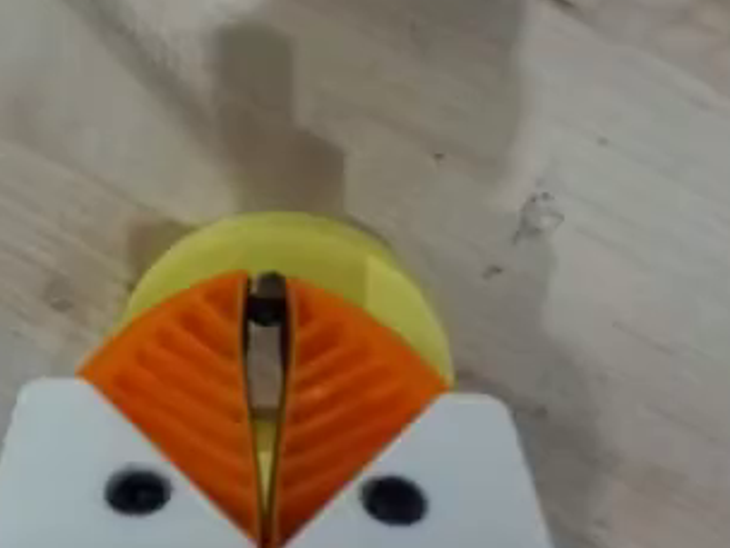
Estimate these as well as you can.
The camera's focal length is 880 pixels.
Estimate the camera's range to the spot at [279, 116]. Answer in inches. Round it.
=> 8 in
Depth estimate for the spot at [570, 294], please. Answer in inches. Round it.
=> 10 in
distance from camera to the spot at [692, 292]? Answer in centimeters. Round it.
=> 24 cm
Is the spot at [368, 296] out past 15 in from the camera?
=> no
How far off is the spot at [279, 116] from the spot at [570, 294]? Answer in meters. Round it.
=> 0.09 m
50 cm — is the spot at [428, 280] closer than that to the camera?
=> yes
